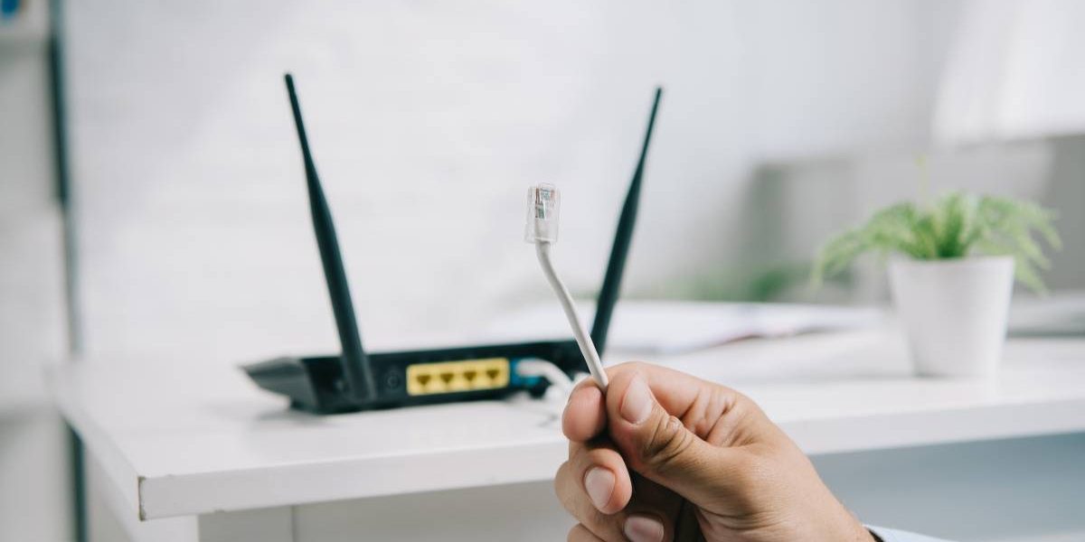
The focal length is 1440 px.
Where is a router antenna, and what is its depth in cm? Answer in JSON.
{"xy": [333, 269], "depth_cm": 77.5}
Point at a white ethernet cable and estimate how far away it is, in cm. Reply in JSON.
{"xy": [543, 239], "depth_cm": 58.0}
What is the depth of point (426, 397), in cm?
83.9
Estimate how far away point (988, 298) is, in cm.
91.4
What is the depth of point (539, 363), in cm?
84.3
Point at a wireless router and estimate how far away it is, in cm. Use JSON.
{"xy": [423, 367], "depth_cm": 83.1}
